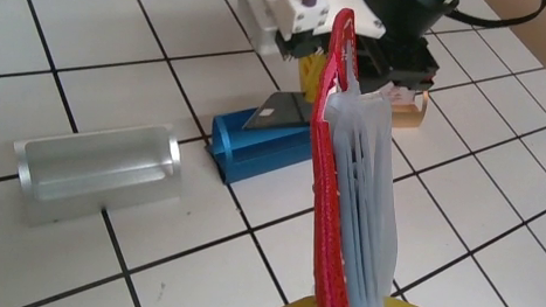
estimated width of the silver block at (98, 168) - 6 cm.
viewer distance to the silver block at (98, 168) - 34 cm.
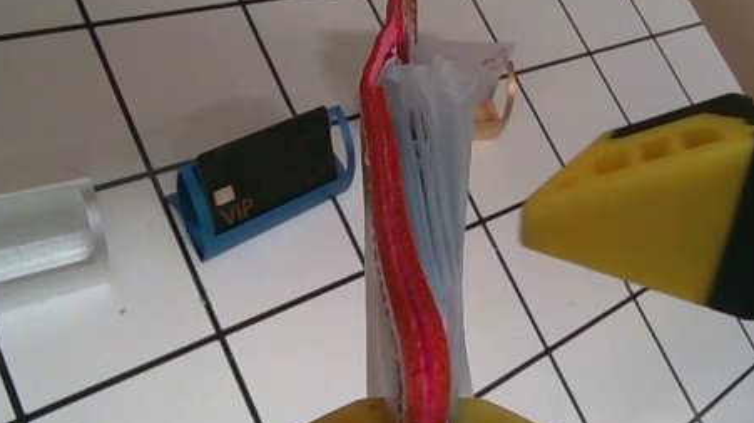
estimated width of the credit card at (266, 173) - 4 cm.
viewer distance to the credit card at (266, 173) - 37 cm.
